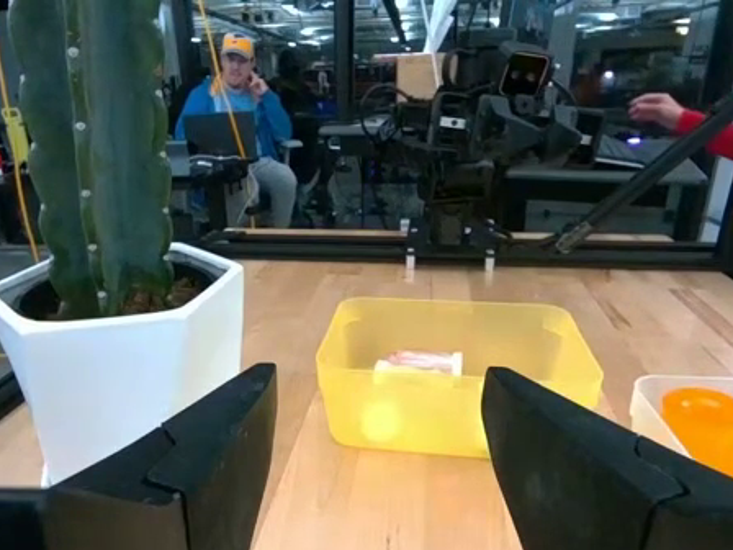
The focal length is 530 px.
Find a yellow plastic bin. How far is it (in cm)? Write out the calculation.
Location: (411, 411)
Edges: (317, 373), (602, 384)
Apparent size = √((602 - 317)² + (384 - 373)²) = 285 px
True size ≈ 18.2 cm
Distance = focal length × true size / apparent size = 530 × 18.2 / 285 = 33.8 cm
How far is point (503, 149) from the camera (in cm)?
52.3
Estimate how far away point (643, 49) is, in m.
3.167
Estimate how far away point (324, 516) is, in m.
0.322
